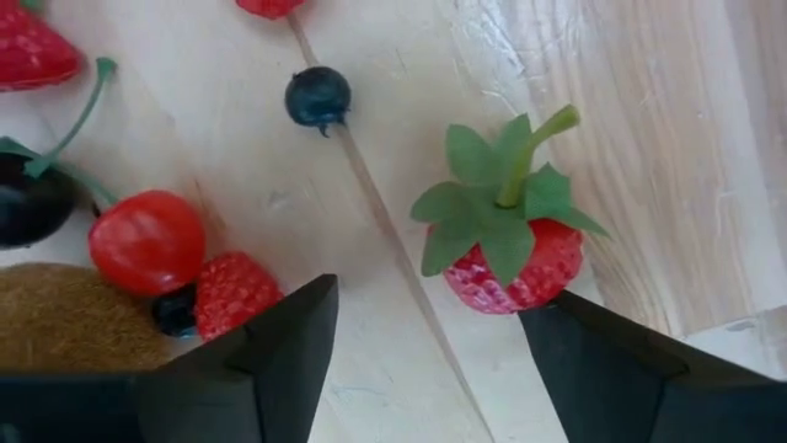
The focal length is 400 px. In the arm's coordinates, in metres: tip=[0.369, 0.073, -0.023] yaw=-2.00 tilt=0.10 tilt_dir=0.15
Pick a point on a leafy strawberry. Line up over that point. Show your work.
Leafy strawberry: pixel (510, 266)
Spot straight below the gripper: (433, 291)
Offset right in the picture ≈ 0.012 m
Offset up in the picture ≈ 0.020 m
Picture right, in the arm's axes = (cos(yaw), sin(yaw)) = (cos(-2.00), sin(-2.00)) = (-0.416, -0.909)
Picture up, in the arm's axes = (-sin(yaw), cos(yaw)) = (0.909, -0.416)
Move = offset right × picture right + offset up × picture up = 0.012 × (-0.416, -0.909) + 0.020 × (0.909, -0.416) = (0.013, -0.019) m
Goal = tip + move = (0.369, 0.073) + (0.013, -0.019) = (0.382, 0.054) m
Distance to move = √(0.013² + (-0.019)²) = 0.023 m
Lined up already (within 0.02 m)? 0.023 ≥ 0.02, so no
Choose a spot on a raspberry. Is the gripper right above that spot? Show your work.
Raspberry: pixel (234, 293)
Spot straight below the gripper: (433, 291)
Offset right in the picture ≈ -0.048 m
Offset up in the picture ≈ 0.006 m
Picture right, in the arm's axes = (cos(yaw), sin(yaw)) = (cos(-2.00), sin(-2.00)) = (-0.416, -0.909)
Picture up, in the arm's axes = (-sin(yaw), cos(yaw)) = (0.909, -0.416)
Move = offset right × picture right + offset up × picture up = -0.048 × (-0.416, -0.909) + 0.006 × (0.909, -0.416) = (0.025, 0.041) m
Goal = tip + move = (0.369, 0.073) + (0.025, 0.041) = (0.394, 0.114) m
Distance to move = √(0.025² + 0.041²) = 0.048 m
Lined up (within 0.02 m)? 0.048 ≥ 0.02, so no
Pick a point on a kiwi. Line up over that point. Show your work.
Kiwi: pixel (62, 323)
Spot straight below the gripper: (433, 291)
Offset right in the picture ≈ -0.082 m
Offset up in the picture ≈ 0.003 m
Picture right, in the arm's axes = (cos(yaw), sin(yaw)) = (cos(-2.00), sin(-2.00)) = (-0.416, -0.909)
Picture up, in the arm's axes = (-sin(yaw), cos(yaw)) = (0.909, -0.416)
Move = offset right × picture right + offset up × picture up = -0.082 × (-0.416, -0.909) + 0.003 × (0.909, -0.416) = (0.037, 0.073) m
Goal = tip + move = (0.369, 0.073) + (0.037, 0.073) = (0.406, 0.146) m
Distance to move = √(0.037² + 0.073²) = 0.082 m
Lined up already (within 0.02 m)? 0.082 ≥ 0.02, so no
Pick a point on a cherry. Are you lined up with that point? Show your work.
Cherry: pixel (145, 240)
Spot straight below the gripper: (433, 291)
Offset right in the picture ≈ -0.066 m
Offset up in the picture ≈ 0.019 m
Picture right, in the arm's axes = (cos(yaw), sin(yaw)) = (cos(-2.00), sin(-2.00)) = (-0.416, -0.909)
Picture up, in the arm's axes = (-sin(yaw), cos(yaw)) = (0.909, -0.416)
Move = offset right × picture right + offset up × picture up = -0.066 × (-0.416, -0.909) + 0.019 × (0.909, -0.416) = (0.045, 0.052) m
Goal = tip + move = (0.369, 0.073) + (0.045, 0.052) = (0.414, 0.125) m
Distance to move = √(0.045² + 0.052²) = 0.069 m
Lined up (within 0.02 m)? 0.069 ≥ 0.02, so no
